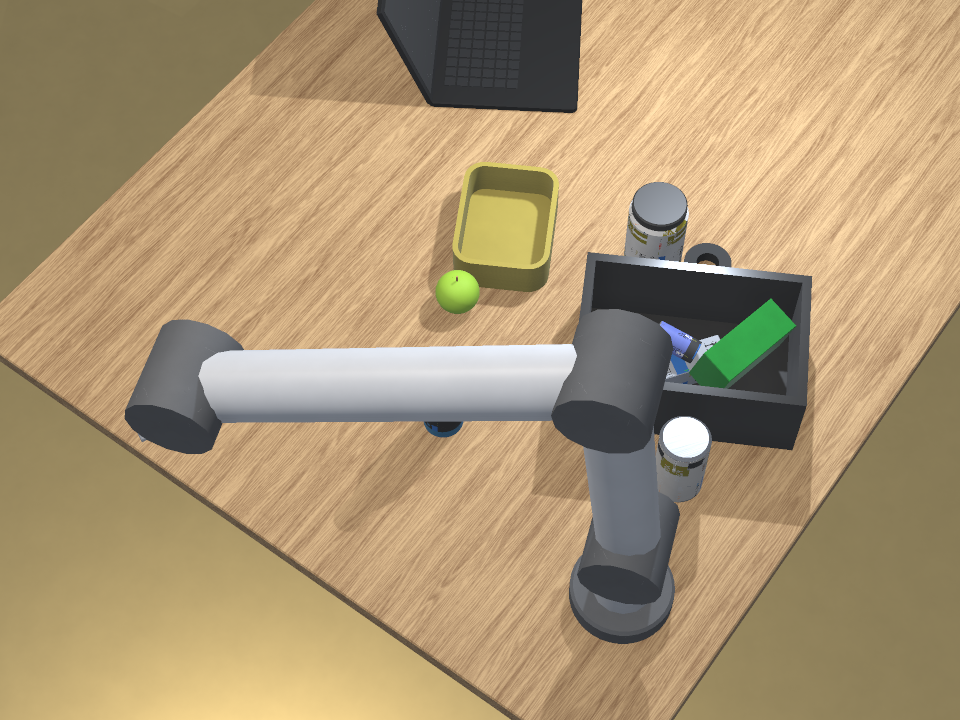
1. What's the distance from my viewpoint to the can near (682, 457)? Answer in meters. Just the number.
2.08
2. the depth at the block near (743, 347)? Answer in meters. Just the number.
2.17
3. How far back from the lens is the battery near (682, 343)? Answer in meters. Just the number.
2.22
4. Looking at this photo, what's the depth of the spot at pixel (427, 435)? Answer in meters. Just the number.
2.24
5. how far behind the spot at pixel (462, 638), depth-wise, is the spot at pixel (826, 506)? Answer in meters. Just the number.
0.86
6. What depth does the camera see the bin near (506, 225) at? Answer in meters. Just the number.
2.41
